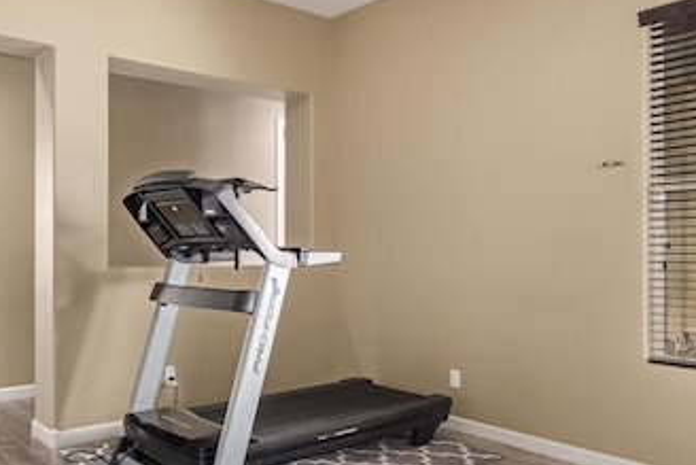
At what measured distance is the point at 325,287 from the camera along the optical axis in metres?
5.22

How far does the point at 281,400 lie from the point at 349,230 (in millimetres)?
1548

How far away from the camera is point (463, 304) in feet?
14.4

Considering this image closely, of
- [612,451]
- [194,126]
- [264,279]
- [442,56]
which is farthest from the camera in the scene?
[194,126]

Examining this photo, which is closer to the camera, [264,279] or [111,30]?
[264,279]

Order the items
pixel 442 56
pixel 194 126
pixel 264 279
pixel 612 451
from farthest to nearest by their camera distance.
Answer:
pixel 194 126 → pixel 442 56 → pixel 612 451 → pixel 264 279

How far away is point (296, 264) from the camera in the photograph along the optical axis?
321 centimetres

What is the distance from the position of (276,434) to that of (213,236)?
106 cm

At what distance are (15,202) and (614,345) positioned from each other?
4250mm

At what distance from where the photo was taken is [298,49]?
5.08m

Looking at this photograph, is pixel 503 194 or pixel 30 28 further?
pixel 503 194

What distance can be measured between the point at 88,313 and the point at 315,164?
2215mm

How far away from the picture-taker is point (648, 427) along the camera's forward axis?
363cm

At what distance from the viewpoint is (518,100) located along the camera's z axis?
4157mm

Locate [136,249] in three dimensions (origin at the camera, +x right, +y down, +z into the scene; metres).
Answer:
(-1.89, 0.15, 5.67)

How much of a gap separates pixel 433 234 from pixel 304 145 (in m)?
1.36

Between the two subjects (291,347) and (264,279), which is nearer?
(264,279)

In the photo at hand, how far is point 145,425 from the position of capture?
3221mm

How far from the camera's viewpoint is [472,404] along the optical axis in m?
4.33

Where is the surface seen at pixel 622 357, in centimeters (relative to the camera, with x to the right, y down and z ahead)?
(139, 66, 372)

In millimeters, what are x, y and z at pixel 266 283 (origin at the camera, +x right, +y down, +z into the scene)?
(-395, 243, 3106)

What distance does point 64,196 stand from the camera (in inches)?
147

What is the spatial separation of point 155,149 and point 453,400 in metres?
3.31
